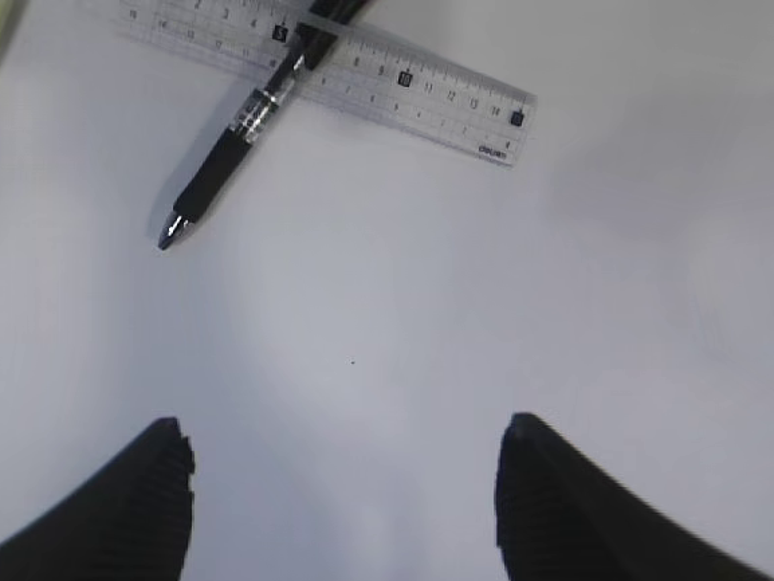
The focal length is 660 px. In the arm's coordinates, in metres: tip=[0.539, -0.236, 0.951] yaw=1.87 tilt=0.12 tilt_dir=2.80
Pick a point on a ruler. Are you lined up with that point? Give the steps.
Ruler: at (376, 77)
Where the gripper would land: (306, 233)
Error right in the image ~ 0.028 m
Error up in the image ~ 0.061 m
Image right, in the arm's axes = (cos(yaw), sin(yaw)) = (cos(1.87), sin(1.87)) = (-0.295, 0.956)
Image up, in the arm's axes = (-sin(yaw), cos(yaw)) = (-0.956, -0.295)
Move = error right * image right + error up * image up = 0.028 * (-0.295, 0.956) + 0.061 * (-0.956, -0.295) = (-0.067, 0.009) m
Goal = tip + move = (0.539, -0.236) + (-0.067, 0.009) = (0.472, -0.227) m
Length of the move = sqrt((-0.067)**2 + 0.009**2) = 0.068 m
Lined up (within 0.02 m)? 0.068 >= 0.02, so no
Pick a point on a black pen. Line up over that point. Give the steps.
Black pen: at (310, 43)
Where the gripper would land: (306, 233)
Error right in the image ~ 0.004 m
Error up in the image ~ 0.073 m
Image right, in the arm's axes = (cos(yaw), sin(yaw)) = (cos(1.87), sin(1.87)) = (-0.295, 0.956)
Image up, in the arm's axes = (-sin(yaw), cos(yaw)) = (-0.956, -0.295)
Move = error right * image right + error up * image up = 0.004 * (-0.295, 0.956) + 0.073 * (-0.956, -0.295) = (-0.071, -0.018) m
Goal = tip + move = (0.539, -0.236) + (-0.071, -0.018) = (0.468, -0.254) m
Length of the move = sqrt((-0.071)**2 + (-0.018)**2) = 0.073 m
Already lined up (within 0.02 m)? 0.073 >= 0.02, so no
